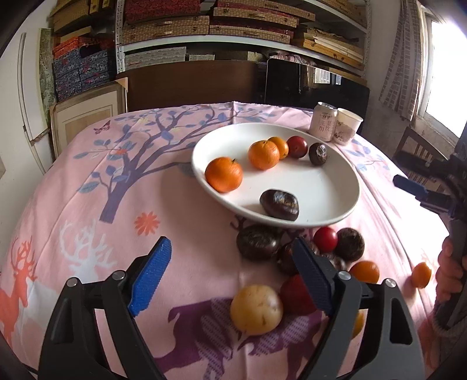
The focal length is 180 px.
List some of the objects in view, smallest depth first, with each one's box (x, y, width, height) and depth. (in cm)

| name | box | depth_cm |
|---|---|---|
| yellow potato | [230, 285, 53, 50] | 10.7 |
| red cherry tomato | [279, 274, 38, 41] | 11.7 |
| small orange fruit | [349, 260, 31, 24] | 12.7 |
| dark round fruit | [276, 242, 22, 34] | 14.6 |
| dark round fruit | [334, 228, 31, 34] | 15.6 |
| dark round fruit | [236, 224, 44, 37] | 15.7 |
| red cherry tomato | [313, 227, 25, 26] | 16.4 |
| dark round fruit | [259, 189, 40, 32] | 18.5 |
| small orange fruit | [205, 157, 38, 36] | 20.1 |
| white plate | [192, 123, 168, 106] | 23.8 |
| small orange fruit | [248, 140, 32, 30] | 24.7 |
| dark round fruit | [309, 143, 18, 23] | 27.6 |
| small orange fruit | [268, 137, 21, 23] | 27.6 |
| dark round fruit | [287, 136, 21, 23] | 28.5 |
| paper cup | [333, 108, 30, 37] | 34.4 |

